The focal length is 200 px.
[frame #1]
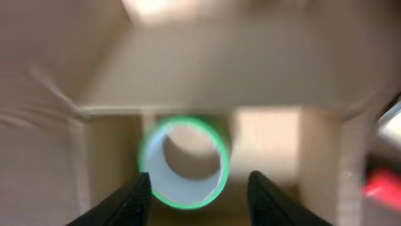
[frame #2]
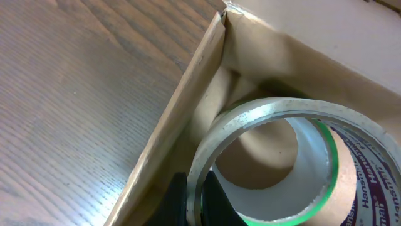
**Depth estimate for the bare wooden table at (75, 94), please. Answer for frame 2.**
19.6 centimeters.

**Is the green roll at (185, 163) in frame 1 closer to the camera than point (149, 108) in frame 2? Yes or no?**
No.

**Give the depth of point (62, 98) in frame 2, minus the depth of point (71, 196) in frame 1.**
-9.3 centimeters.

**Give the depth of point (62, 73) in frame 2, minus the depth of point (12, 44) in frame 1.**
-9.0 centimeters.

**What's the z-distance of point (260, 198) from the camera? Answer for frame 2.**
17.0 centimeters.

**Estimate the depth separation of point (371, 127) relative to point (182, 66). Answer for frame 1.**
3.5 centimeters.

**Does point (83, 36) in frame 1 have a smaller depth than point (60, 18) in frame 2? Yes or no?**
No.

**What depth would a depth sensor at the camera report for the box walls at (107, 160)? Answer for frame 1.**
18.4 centimeters.

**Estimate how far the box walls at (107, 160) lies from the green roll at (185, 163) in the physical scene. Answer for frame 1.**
9.5 centimeters.

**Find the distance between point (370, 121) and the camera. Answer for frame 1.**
20.6 centimeters.

